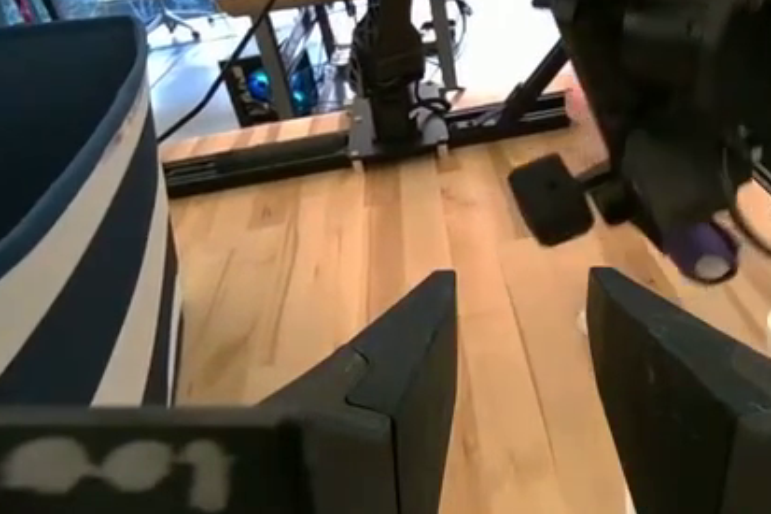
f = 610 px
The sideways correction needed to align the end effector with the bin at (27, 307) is 16.5 centimeters to the left.
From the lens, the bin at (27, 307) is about 20.7 centimeters away.
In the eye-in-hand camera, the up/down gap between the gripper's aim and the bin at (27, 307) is 5.3 centimeters down.
